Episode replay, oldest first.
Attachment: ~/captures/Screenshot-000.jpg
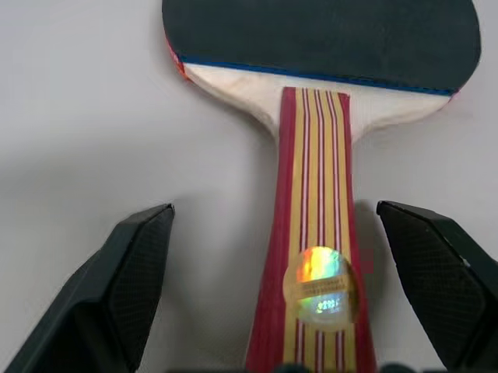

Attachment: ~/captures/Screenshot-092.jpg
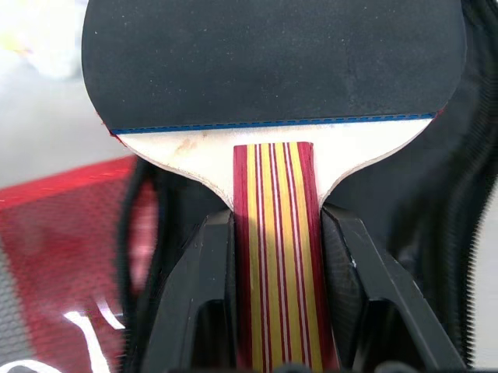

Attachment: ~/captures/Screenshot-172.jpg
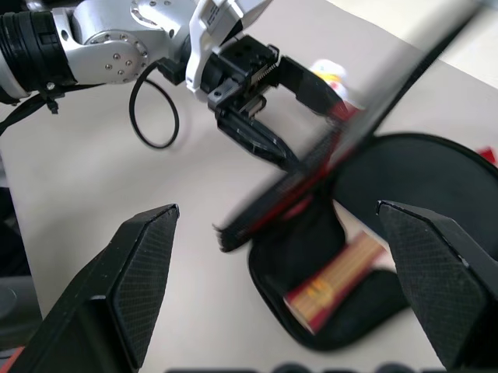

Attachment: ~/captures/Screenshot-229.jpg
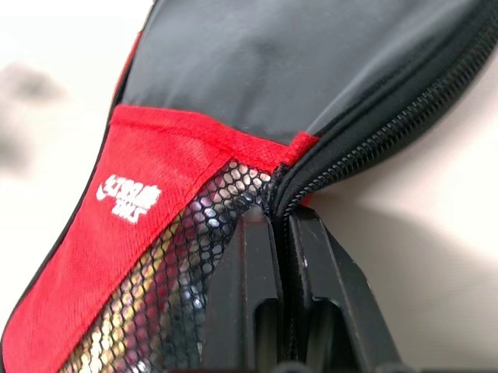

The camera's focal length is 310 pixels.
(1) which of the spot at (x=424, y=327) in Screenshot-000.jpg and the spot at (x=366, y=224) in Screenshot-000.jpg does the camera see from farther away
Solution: That would be the spot at (x=366, y=224) in Screenshot-000.jpg.
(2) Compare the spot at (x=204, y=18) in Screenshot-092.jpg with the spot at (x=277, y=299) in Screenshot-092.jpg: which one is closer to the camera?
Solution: The spot at (x=277, y=299) in Screenshot-092.jpg is the nearer one.
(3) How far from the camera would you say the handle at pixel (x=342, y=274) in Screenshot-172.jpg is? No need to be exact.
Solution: 26 cm or so.
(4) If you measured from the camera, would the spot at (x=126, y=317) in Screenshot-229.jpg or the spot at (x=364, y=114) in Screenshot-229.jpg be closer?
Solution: Looks like the spot at (x=364, y=114) in Screenshot-229.jpg.
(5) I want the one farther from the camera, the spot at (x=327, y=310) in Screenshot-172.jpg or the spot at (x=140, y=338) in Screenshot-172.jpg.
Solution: The spot at (x=327, y=310) in Screenshot-172.jpg, it's more distant.
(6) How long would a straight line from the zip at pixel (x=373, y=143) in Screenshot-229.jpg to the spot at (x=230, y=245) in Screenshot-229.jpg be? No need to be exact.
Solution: approx 4 cm
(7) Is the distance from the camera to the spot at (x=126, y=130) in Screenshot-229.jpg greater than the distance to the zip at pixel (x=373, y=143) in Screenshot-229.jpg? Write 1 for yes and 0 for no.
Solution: 1
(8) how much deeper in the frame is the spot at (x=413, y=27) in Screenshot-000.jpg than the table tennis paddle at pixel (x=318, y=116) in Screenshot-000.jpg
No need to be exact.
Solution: About 3 cm.
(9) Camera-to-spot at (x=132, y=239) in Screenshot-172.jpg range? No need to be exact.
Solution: Depth: 7 cm.
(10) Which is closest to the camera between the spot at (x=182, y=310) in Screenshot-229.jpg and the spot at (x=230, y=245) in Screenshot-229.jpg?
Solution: It looks like the spot at (x=230, y=245) in Screenshot-229.jpg is nearer.
